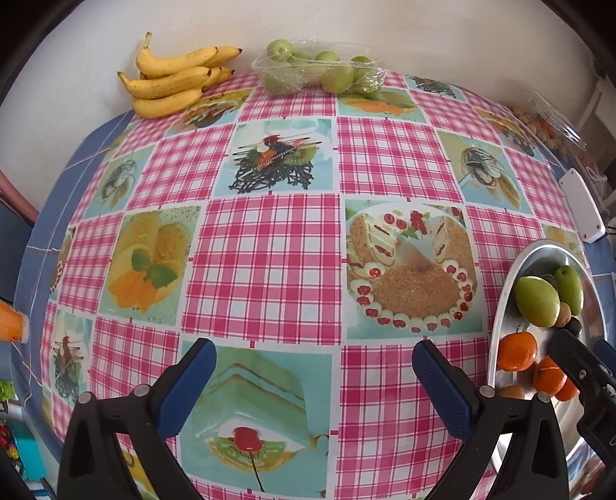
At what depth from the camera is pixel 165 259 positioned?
18.2cm

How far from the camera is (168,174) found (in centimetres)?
22.2

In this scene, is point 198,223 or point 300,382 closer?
point 300,382

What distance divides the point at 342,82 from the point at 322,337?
0.302 m

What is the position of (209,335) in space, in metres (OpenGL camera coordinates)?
(-0.075, -0.048, -0.156)

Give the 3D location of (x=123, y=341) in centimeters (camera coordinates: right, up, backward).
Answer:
(-16.9, -6.3, -15.5)

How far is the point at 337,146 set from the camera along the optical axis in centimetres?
21.6

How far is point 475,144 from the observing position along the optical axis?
0.218 m

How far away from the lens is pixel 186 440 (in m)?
0.126

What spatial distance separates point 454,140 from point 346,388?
0.964 ft

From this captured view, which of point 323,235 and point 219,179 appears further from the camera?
point 219,179

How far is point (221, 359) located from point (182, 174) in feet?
0.657

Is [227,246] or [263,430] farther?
[227,246]

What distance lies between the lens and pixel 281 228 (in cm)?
18.5

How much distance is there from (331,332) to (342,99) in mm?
284

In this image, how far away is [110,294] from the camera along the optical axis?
172mm

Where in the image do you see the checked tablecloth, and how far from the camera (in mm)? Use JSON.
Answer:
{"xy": [266, 269], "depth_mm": 174}

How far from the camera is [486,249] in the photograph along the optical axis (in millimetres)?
170
